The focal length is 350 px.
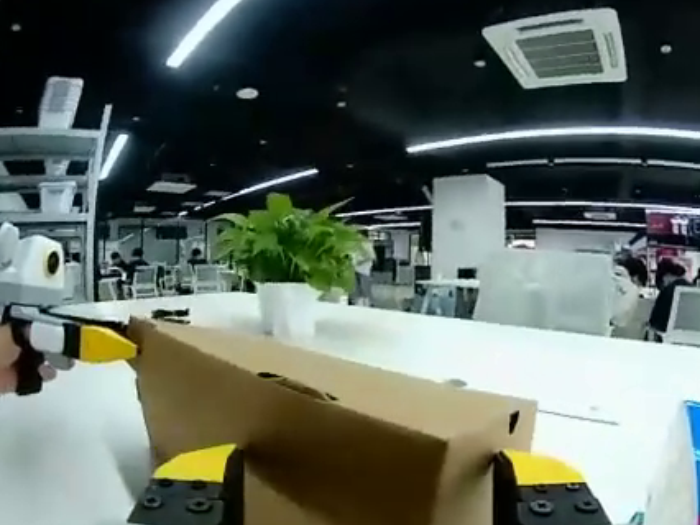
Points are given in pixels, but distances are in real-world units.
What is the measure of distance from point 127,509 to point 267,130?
4217 millimetres

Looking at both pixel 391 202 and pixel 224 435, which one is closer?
pixel 224 435

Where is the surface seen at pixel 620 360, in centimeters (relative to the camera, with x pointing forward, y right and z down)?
(54.4, 57.0, 18.9)

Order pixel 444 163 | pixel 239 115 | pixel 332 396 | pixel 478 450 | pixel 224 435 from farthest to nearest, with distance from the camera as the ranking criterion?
pixel 444 163, pixel 239 115, pixel 224 435, pixel 332 396, pixel 478 450

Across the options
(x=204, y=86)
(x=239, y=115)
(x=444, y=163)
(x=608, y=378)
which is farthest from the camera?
(x=444, y=163)

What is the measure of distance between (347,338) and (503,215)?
5.217m

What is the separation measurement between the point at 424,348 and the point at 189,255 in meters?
5.392

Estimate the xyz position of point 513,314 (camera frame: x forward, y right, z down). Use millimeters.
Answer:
(1023, 528, 158)

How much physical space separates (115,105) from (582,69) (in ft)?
14.136

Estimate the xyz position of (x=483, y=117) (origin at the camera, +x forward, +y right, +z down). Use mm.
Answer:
(3195, 1368, -1543)

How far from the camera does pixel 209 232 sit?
5416 mm

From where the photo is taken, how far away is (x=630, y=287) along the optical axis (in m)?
1.965

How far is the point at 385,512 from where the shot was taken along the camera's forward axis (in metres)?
0.084

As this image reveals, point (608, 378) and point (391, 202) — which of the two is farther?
point (391, 202)

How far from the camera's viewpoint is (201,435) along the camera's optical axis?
0.156 meters

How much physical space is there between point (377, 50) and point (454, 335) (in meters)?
2.437

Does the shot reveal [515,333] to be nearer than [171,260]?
Yes

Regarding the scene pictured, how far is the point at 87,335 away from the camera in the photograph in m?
0.195

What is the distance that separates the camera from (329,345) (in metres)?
0.725

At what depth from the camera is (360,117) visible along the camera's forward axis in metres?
3.559

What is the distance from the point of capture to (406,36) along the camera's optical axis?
2171 millimetres

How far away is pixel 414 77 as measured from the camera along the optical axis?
8.873 ft

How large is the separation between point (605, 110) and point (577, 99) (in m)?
0.370
